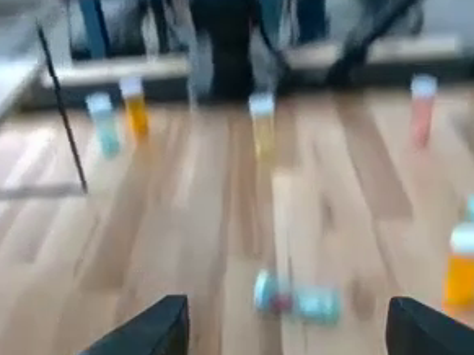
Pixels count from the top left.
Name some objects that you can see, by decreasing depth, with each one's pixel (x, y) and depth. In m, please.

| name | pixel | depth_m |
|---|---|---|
| yellow bottle | [131, 88] | 0.648 |
| white bottle cap | [98, 103] | 0.620 |
| white bottle cap | [422, 85] | 0.578 |
| white bottle cap | [259, 103] | 0.577 |
| red bottle | [424, 88] | 0.575 |
| yellow bottle | [261, 106] | 0.571 |

